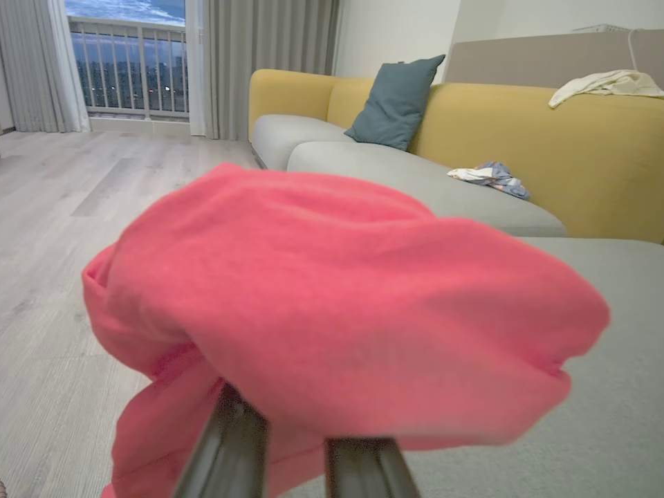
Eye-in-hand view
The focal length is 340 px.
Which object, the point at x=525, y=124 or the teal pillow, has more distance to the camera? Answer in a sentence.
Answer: That's the teal pillow.
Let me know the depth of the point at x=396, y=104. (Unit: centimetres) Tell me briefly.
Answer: Maybe 172 cm.
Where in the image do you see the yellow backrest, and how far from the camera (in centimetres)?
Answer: x=579, y=153, 106 cm
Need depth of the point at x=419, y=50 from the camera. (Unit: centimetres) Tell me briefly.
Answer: About 233 cm from the camera.
